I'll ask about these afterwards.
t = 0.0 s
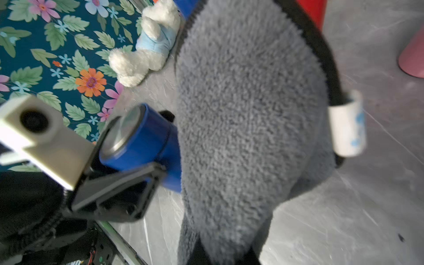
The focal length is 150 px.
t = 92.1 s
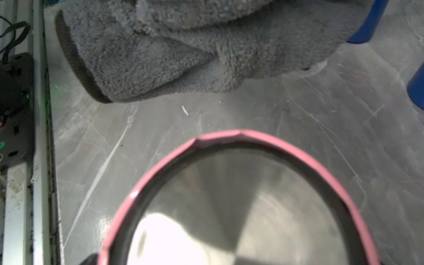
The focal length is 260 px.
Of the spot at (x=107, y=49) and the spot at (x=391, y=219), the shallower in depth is the spot at (x=107, y=49).
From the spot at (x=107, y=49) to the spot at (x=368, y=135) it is 315 millimetres.
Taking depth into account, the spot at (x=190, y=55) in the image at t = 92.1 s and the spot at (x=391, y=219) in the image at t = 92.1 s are 271 millimetres apart.
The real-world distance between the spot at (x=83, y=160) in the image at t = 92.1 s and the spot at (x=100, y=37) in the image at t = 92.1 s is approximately 250 millimetres.
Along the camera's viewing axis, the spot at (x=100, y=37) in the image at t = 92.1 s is 123 millimetres out.
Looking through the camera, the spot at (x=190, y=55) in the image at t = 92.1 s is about 124 millimetres away.
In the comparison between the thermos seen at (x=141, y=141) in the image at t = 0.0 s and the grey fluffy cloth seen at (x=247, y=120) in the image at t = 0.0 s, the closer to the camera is the grey fluffy cloth.
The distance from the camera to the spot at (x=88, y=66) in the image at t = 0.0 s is 563 millimetres.
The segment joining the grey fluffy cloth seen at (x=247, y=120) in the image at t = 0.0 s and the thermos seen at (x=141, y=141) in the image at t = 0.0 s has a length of 104 millimetres.
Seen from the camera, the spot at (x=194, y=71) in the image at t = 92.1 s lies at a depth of 135 millimetres.
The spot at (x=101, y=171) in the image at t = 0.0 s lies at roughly 140 millimetres from the camera.
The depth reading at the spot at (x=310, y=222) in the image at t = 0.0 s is 230 millimetres.
